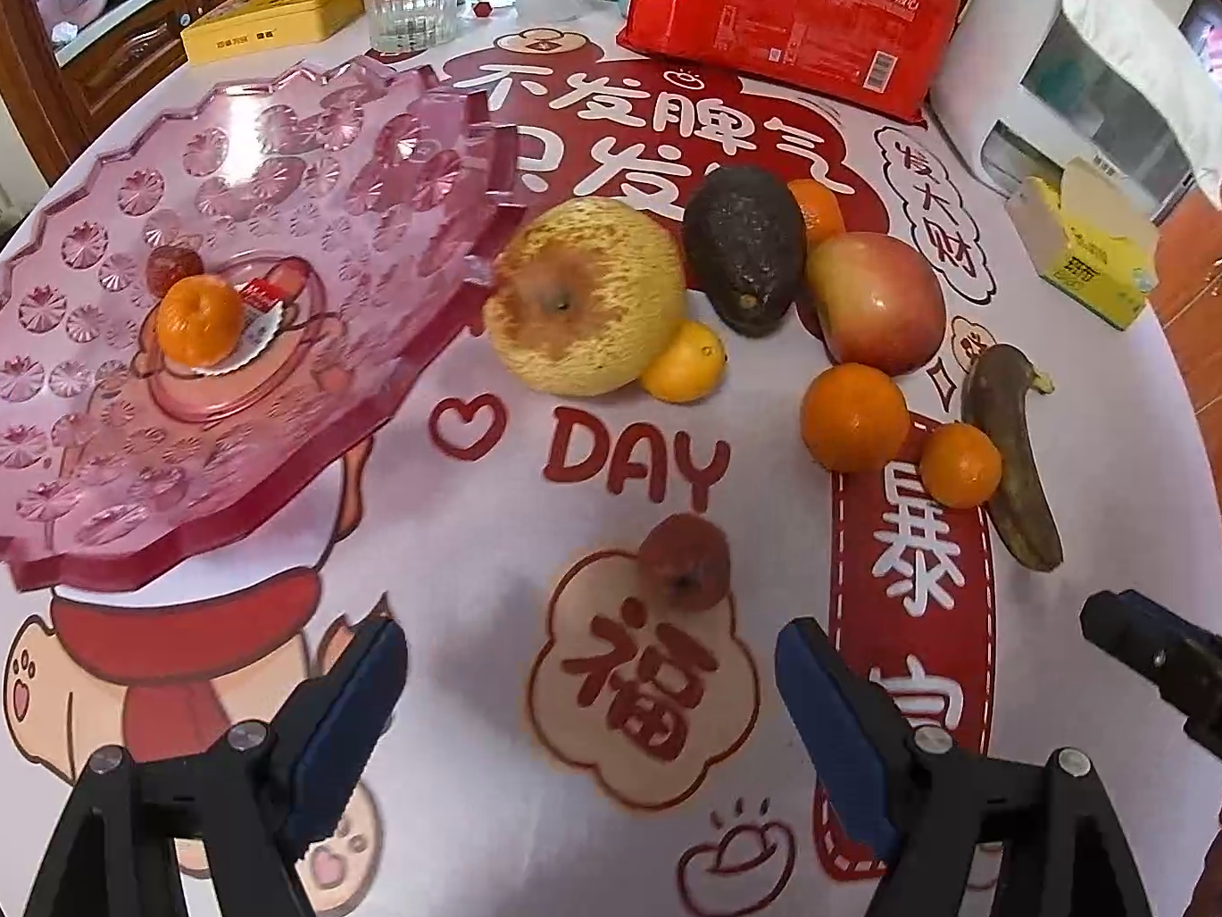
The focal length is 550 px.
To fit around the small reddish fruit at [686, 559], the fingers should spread 28 millimeters.
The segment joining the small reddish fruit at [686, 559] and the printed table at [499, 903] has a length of 134 millimeters.
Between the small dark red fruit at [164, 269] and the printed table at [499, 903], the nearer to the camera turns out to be the printed table.
